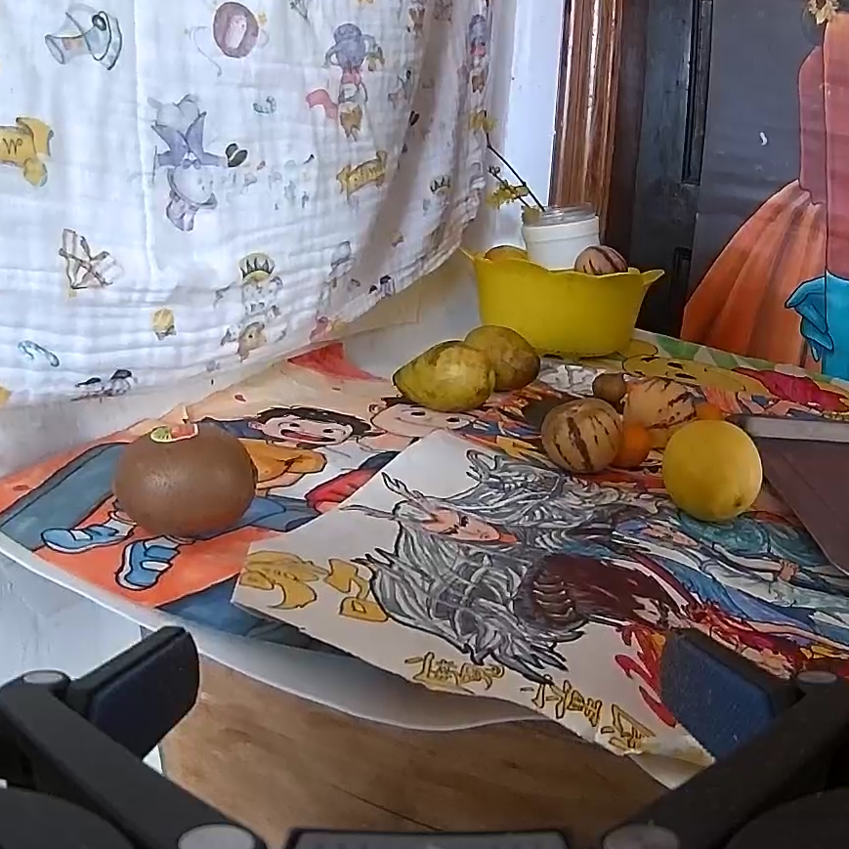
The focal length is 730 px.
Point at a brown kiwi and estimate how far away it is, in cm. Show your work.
Pixel: (183, 481)
Edges: (176, 439), (196, 540)
Apparent size = sqrt((196 - 176)^2 + (540 - 439)^2) = 103 px
Actual size ≈ 4.4 cm
Depth = focal length * actual size / apparent size = 730 * 4.4 / 103 = 31.2 cm
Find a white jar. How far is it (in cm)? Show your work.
Pixel: (562, 233)
Edges: (523, 241), (599, 235)
Apparent size = sqrt((599 - 523)^2 + (241 - 235)^2) = 76 px
Actual size ≈ 7.9 cm
Depth = focal length * actual size / apparent size = 730 * 7.9 / 76 = 75.9 cm
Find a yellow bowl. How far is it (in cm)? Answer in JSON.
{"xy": [562, 312], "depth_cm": 69.7}
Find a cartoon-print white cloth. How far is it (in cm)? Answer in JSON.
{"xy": [32, 73], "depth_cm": 25.4}
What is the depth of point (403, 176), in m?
0.616
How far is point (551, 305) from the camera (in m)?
0.696
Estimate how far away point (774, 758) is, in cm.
7.2
